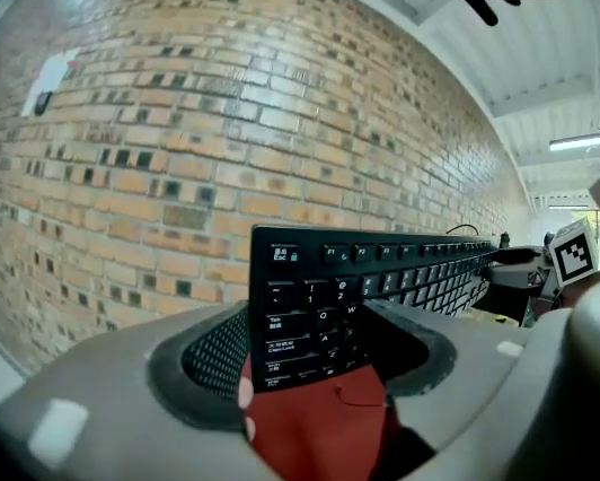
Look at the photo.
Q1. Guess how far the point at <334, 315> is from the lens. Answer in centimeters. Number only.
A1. 9.1

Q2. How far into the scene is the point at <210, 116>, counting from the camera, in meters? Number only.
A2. 0.351

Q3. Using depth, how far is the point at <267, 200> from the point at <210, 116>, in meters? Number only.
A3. 0.276

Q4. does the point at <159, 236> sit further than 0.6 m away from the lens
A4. No.

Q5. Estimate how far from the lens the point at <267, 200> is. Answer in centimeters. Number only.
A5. 43.0

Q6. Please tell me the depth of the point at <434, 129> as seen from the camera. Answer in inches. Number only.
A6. 23.3

